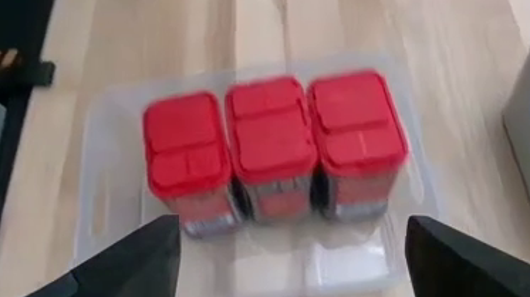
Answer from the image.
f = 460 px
* **the red-lidded spice block seen at (363, 144) width, estimated:** 4.8 centimeters.
* **the red lid seen at (188, 162) breadth:** 4.5 centimeters.
* **distance camera to the red lid seen at (188, 162):** 25.9 centimeters.
* **the red-lidded spice block seen at (363, 144) distance to camera:** 25.1 centimeters.
